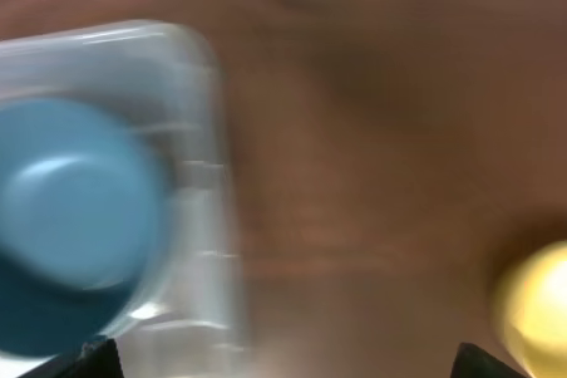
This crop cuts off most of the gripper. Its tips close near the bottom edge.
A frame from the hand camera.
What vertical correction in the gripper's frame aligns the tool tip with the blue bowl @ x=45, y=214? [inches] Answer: Down: 2.2 in
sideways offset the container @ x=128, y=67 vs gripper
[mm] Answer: Left: 140 mm
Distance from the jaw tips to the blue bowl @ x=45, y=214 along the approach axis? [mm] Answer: 222 mm
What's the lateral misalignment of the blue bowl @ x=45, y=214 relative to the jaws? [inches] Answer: Left: 7.4 in
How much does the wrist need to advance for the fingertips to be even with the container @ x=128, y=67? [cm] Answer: 32.2 cm
